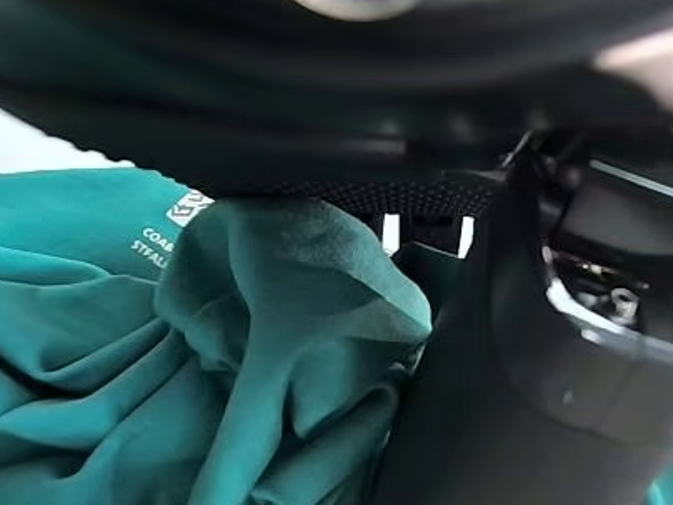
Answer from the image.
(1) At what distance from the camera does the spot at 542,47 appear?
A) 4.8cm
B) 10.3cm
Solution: A)
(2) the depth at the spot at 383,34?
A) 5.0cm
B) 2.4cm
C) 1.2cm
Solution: A)
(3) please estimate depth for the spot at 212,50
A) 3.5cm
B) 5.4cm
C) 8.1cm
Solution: B)
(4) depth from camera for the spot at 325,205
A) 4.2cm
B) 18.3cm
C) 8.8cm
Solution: C)
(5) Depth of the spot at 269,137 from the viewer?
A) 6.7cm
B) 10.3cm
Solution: A)
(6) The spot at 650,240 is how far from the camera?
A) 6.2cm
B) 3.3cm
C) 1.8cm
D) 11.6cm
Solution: A)
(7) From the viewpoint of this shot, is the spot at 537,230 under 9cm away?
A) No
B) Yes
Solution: B)
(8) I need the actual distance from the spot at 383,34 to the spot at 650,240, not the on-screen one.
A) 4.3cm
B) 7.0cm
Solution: A)
